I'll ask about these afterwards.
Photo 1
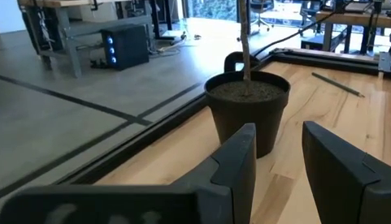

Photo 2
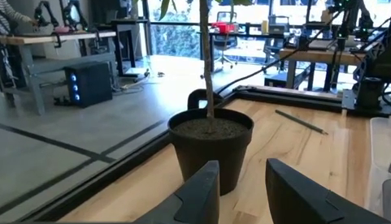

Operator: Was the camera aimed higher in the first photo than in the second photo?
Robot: no
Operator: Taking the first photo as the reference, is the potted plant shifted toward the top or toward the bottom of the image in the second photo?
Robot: toward the bottom
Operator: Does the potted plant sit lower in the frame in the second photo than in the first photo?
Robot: yes
